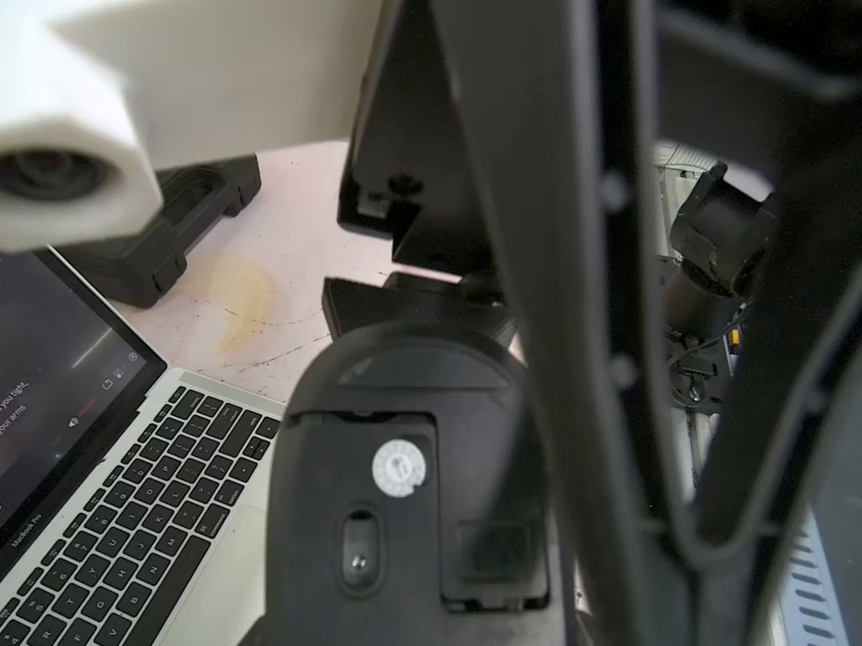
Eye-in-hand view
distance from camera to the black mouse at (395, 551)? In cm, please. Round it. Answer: 8 cm
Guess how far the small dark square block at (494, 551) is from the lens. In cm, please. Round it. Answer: 8 cm
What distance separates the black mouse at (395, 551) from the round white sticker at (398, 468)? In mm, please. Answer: 14 mm
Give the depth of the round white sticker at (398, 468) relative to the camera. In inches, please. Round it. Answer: 3 in
